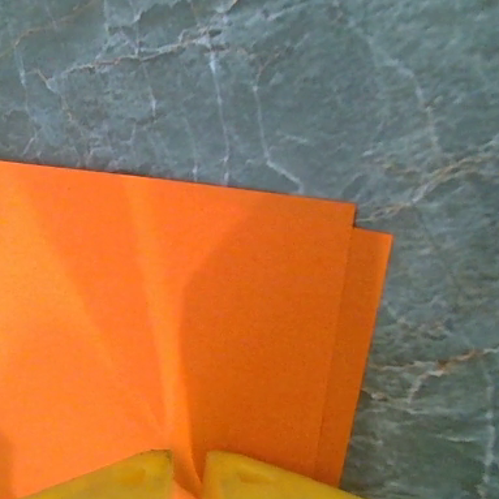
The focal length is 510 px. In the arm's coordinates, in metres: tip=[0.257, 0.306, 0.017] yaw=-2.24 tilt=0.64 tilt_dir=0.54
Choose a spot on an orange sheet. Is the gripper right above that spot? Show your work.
Orange sheet: pixel (130, 313)
Where the gripper would land: (194, 474)
Offset right in the picture ≈ -0.012 m
Offset up in the picture ≈ 0.028 m
Picture right, in the arm's axes = (cos(yaw), sin(yaw)) = (cos(-2.24), sin(-2.24)) = (-0.620, -0.784)
Picture up, in the arm's axes = (-sin(yaw), cos(yaw)) = (0.784, -0.620)
Move = offset right × picture right + offset up × picture up = -0.012 × (-0.620, -0.784) + 0.028 × (0.784, -0.620) = (0.029, -0.008) m
Goal = tip + move = (0.257, 0.306) + (0.029, -0.008) = (0.286, 0.298) m
Distance to move = √(0.029² + (-0.008)²) = 0.030 m
Lined up (within 0.02 m)? 0.030 ≥ 0.02, so no
